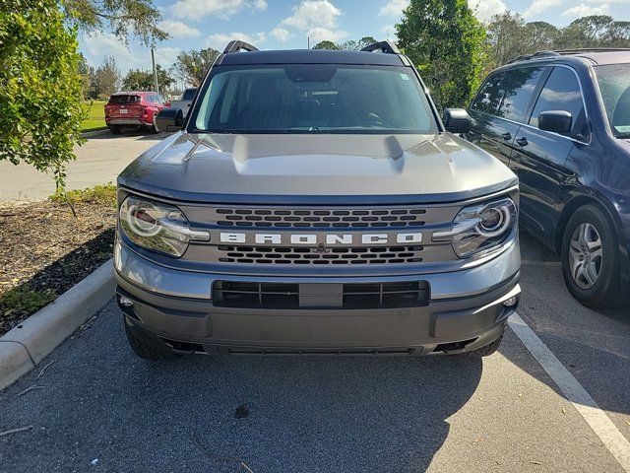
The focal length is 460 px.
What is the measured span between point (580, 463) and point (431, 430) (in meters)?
0.66

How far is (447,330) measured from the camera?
6.73ft

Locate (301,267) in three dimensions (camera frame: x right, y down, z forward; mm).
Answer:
(-57, 134, 2000)

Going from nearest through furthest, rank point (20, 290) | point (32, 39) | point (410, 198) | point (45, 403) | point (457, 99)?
point (410, 198) < point (45, 403) < point (20, 290) < point (32, 39) < point (457, 99)

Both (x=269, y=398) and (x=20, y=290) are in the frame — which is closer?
(x=269, y=398)

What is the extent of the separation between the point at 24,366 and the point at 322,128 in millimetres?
2367

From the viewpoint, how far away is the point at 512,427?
2.35m

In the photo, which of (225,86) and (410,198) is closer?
(410,198)

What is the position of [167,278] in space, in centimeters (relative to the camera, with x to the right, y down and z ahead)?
(-65, 18, 203)

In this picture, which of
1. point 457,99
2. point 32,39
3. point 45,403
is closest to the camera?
point 45,403

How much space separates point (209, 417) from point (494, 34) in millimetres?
46414

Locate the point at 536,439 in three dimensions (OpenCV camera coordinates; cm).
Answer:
(109, 100, 227)

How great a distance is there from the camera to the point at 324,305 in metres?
1.99

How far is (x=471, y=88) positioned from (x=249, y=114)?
11194 mm

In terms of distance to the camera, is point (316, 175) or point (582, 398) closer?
point (316, 175)

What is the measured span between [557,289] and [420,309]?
2622 millimetres

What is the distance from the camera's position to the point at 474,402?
254 cm

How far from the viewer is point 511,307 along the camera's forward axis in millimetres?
2277

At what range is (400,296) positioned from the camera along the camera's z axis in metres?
2.06

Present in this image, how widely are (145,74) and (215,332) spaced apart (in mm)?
68925

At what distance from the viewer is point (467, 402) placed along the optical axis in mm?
2535

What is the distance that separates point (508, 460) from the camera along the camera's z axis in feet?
7.00

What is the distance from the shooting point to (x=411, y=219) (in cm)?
202
